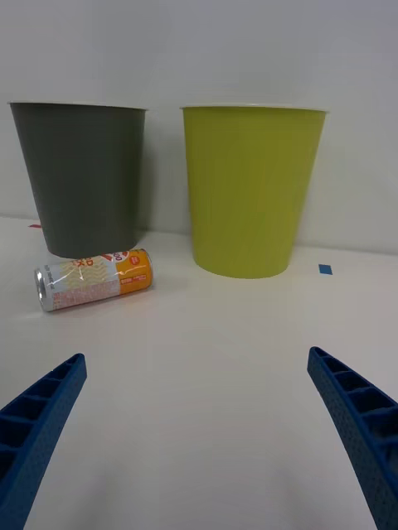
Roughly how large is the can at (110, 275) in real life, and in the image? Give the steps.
True size ≈ 13.3 cm
Edges: (37, 290), (151, 267)
Size in the image = √((151 - 37)² + (290 - 267)²) = 116 px
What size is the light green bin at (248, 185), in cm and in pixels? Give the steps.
True size ≈ 22.9 cm
Edges: (254, 106), (254, 277)
Size in the image = 277 - 106 = 171 px
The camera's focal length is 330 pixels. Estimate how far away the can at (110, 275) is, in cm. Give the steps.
Depth = focal length × true size / size in the image = 330 × 13.3 / 116 = 37.8 cm
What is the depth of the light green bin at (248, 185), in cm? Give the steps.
Depth = focal length × true size / size in the image = 330 × 22.9 / 171 = 44.2 cm
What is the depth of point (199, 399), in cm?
26.6
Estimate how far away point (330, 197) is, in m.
0.581
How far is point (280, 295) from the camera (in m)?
0.438
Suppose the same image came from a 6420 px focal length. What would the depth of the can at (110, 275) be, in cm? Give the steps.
Depth = focal length × true size / size in the image = 6420 × 13.3 / 116 = 736.1 cm
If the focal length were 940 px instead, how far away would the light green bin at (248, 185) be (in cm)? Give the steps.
Depth = focal length × true size / size in the image = 940 × 22.9 / 171 = 125.9 cm
